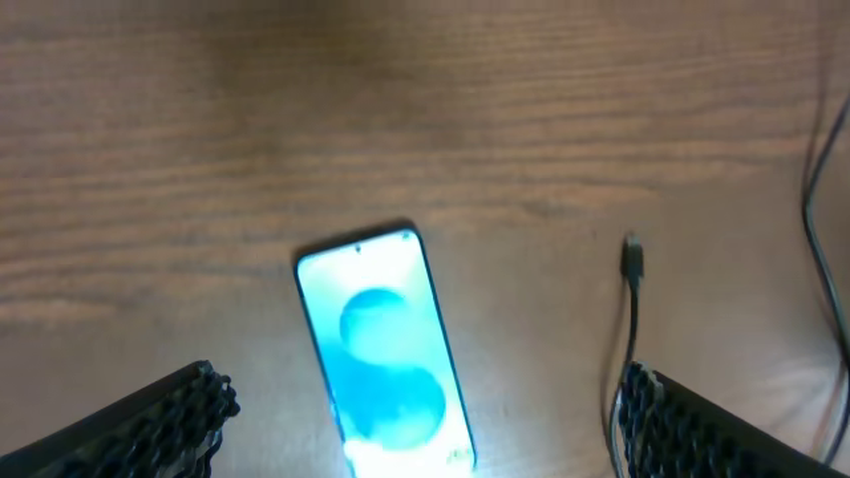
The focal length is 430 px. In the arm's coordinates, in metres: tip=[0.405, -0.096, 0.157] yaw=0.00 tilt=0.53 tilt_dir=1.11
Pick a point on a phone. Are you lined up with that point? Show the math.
Phone: at (361, 272)
Spot straight below the gripper: (357, 302)
Error right in the picture ≈ 0.003 m
Error up in the picture ≈ 0.017 m
Picture right, in the arm's axes = (cos(yaw), sin(yaw)) = (cos(0.00), sin(0.00)) = (1.000, 0.000)
Picture up, in the arm's axes = (-sin(yaw), cos(yaw)) = (0.000, 1.000)
Move = error right × picture right + error up × picture up = 0.003 × (1.000, 0.000) + 0.017 × (0.000, 1.000) = (0.003, 0.017) m
Goal = tip + move = (0.405, -0.096) + (0.003, 0.017) = (0.408, -0.079) m
Distance to move = √(0.003² + 0.017²) = 0.017 m
Lined up (within 0.02 m)? 0.017 < 0.02, so yes
